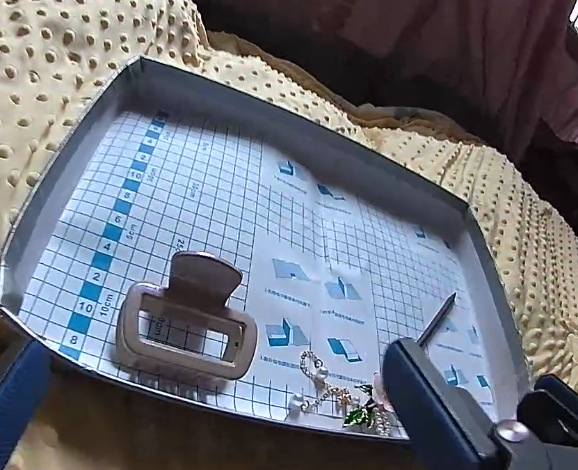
What's the depth to the point at <84, 212> (cm)? Reply in plain English.
Answer: About 22.1 cm.
Taking 10 cm as the threshold, is the point at <284, 365> beyond it from the camera? Return a boolean.
Answer: True
How far does the point at <55, 429> lie from the point of view of this shot (cm)? Reply in plain English.
Answer: Around 14.0 cm.
If I'm looking through this camera, how far away is the point at <575, 184> (cm)? Reply in plain English.
Answer: Somewhere near 109.6 cm.
Quick one: depth of the point at <171, 237> (cm)? Reply in plain English.
Answer: It's 24.1 cm away.
Taking the point at <410, 370> as the closer one, how much farther is the point at <358, 263> (cm)? Reply in plain English.
Answer: Estimated 21.7 cm.
